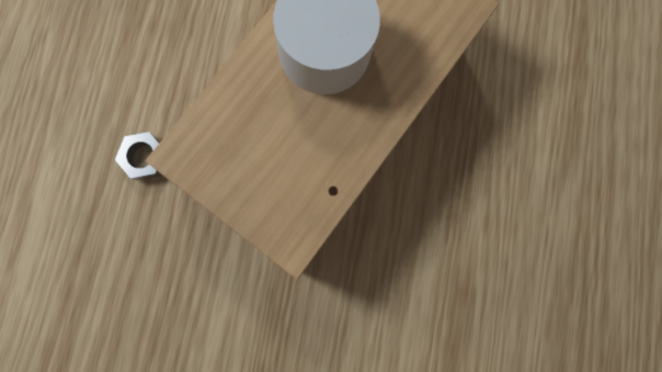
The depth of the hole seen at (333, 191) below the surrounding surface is 8 millimeters.
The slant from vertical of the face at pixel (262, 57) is 90 deg.
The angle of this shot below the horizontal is 84 deg.
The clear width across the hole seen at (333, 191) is 5 millimeters.
